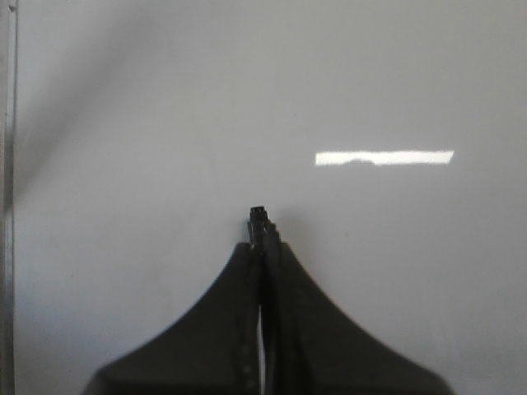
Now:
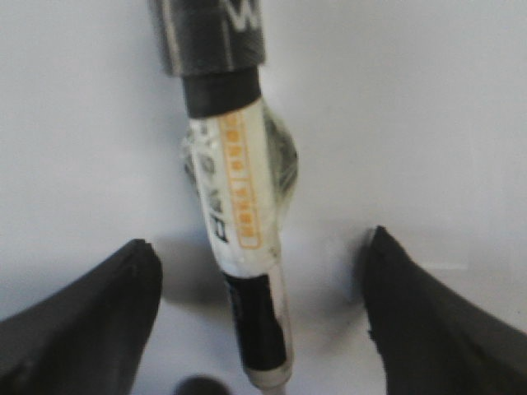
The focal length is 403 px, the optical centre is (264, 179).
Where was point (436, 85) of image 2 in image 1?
[319, 246]
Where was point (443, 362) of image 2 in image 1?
on the gripper
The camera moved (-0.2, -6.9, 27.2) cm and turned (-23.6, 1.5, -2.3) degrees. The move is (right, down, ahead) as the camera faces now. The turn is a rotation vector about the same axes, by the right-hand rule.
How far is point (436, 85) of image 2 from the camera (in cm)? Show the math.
Match in image 1: (319, 246)
Lens distortion: small
Corrected for the turn = (319, 246) rotated by (23.6, -1.5, 2.3) degrees = (310, 79)
Parallax in x = 310 − 436 = -126 px
Pixels from centre = 310 − 264 = 46 px
Depth = (focal length × move right − pixels from centre × move ahead) / parallax = (403 × (-0.2) − 46 × 27.2) / (-126) = (-80.6 − 1251.2) / (-126) = -1331.8 / (-126) = 10.6 cm
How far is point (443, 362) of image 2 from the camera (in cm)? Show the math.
Match in image 1: it moves with the camera, so can't triangulate
Estimated depth ≈ 7.1 cm
